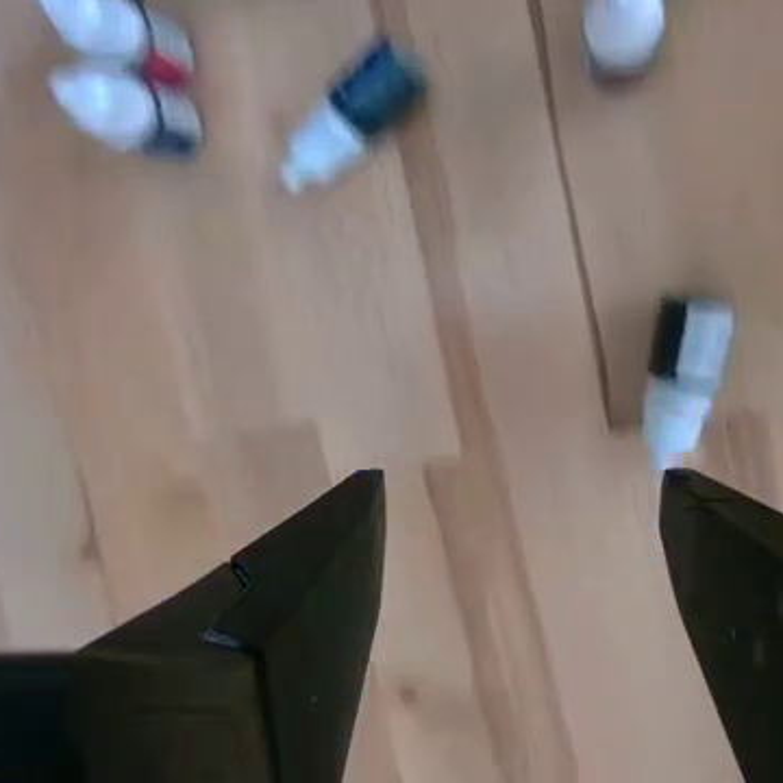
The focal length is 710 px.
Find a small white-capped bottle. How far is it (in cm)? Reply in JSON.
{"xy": [138, 116], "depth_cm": 18.5}
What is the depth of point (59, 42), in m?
0.22
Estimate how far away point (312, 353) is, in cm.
21.7
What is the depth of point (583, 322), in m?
0.20
